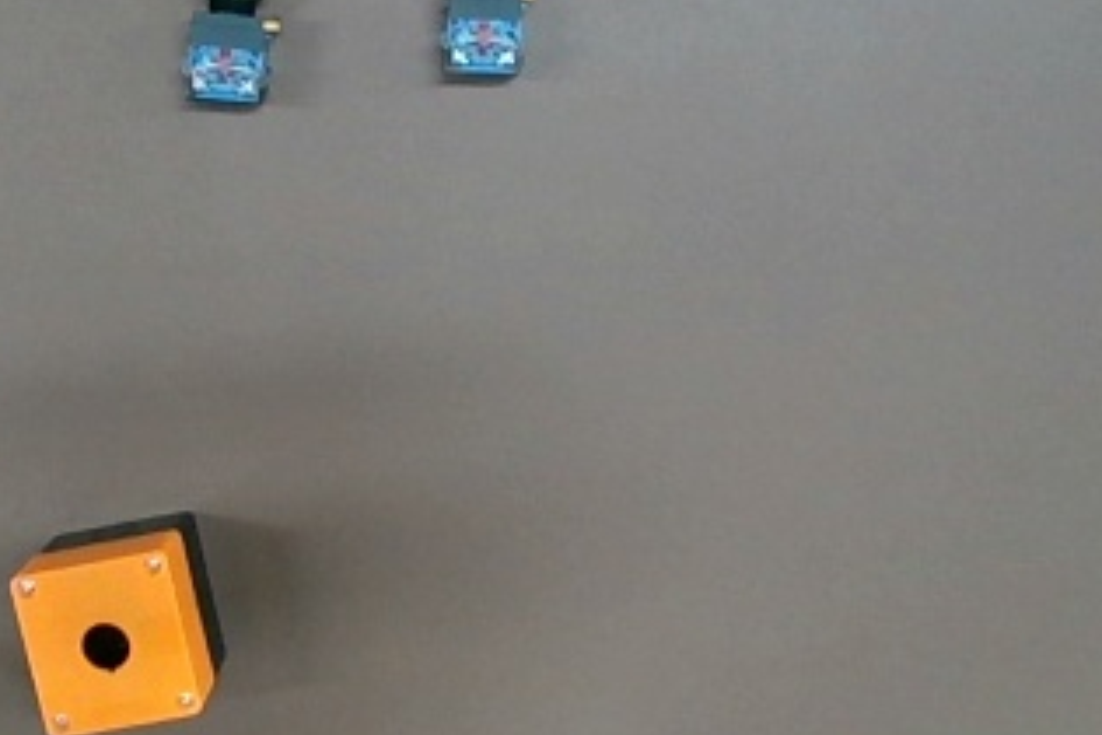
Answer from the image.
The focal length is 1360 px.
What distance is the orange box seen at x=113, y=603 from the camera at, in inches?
23.8 inches.
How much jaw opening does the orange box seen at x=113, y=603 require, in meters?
0.083 meters.
